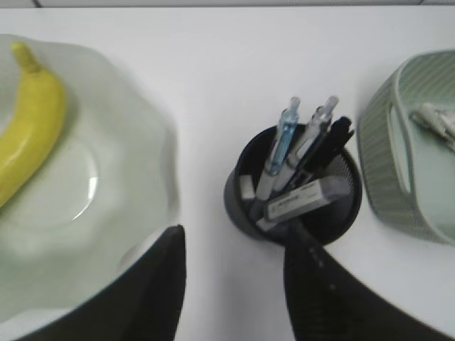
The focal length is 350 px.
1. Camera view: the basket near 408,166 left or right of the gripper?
From what I can see, right.
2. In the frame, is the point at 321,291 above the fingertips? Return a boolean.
False.
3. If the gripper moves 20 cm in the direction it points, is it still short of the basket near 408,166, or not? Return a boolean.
False
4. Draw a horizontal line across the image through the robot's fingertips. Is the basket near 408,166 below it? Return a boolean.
False.
